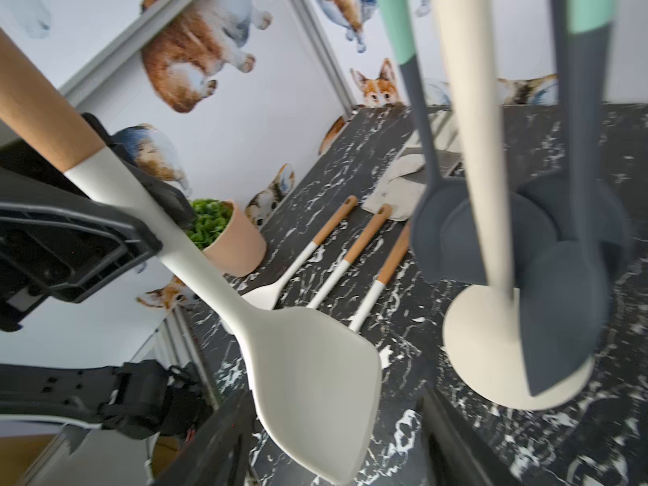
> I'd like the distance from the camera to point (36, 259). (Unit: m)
0.119 meters
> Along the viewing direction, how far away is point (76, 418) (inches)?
14.0 inches
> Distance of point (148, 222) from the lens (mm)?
114 millimeters
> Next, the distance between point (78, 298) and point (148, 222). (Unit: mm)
51 millimeters
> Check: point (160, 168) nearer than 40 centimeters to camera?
no
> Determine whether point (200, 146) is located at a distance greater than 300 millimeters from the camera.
yes
